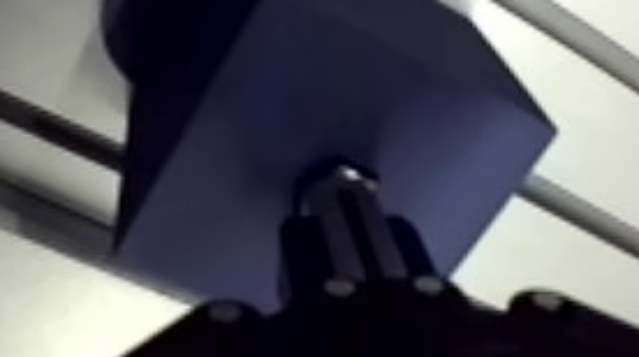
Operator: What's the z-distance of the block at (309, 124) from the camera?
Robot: 0.187 m.
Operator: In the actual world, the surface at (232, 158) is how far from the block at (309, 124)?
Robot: 0.018 m.
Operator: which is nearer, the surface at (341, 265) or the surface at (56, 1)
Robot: The surface at (341, 265).
